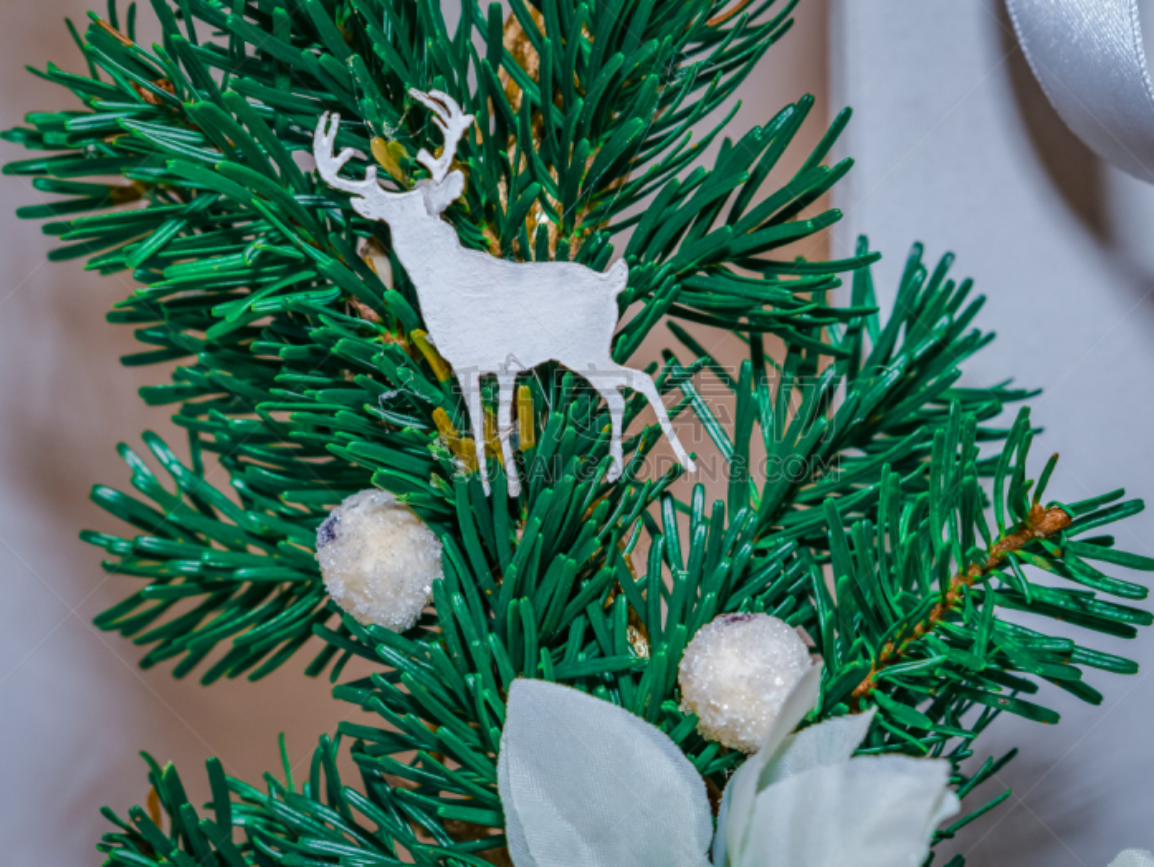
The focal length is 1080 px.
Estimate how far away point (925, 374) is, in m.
0.196
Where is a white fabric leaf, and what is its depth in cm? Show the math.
Position in the image: (756, 765)
Edges: (715, 864), (817, 664)
Size in pixels = √((817 − 715)² + (864 − 664)²) = 225 px
Actual size ≈ 2.6 cm
Depth = focal length × actual size ÷ size in pixels = 1080 × 2.6 ÷ 225 = 12.5 cm
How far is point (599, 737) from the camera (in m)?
0.135
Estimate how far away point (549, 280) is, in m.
0.155
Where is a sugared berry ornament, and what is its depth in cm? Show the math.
Position in the image: (379, 560)
Edges: (348, 497), (410, 626)
Size in pixels = √((410 − 348)² + (626 − 497)²) = 143 px
Actual size ≈ 2.1 cm
Depth = focal length × actual size ÷ size in pixels = 1080 × 2.1 ÷ 143 = 15.9 cm
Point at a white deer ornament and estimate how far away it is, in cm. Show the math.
Position in the image: (493, 295)
Edges: (331, 116), (691, 470)
Size in pixels = √((691 − 331)² + (470 − 116)²) = 505 px
Actual size ≈ 7.3 cm
Depth = focal length × actual size ÷ size in pixels = 1080 × 7.3 ÷ 505 = 15.6 cm
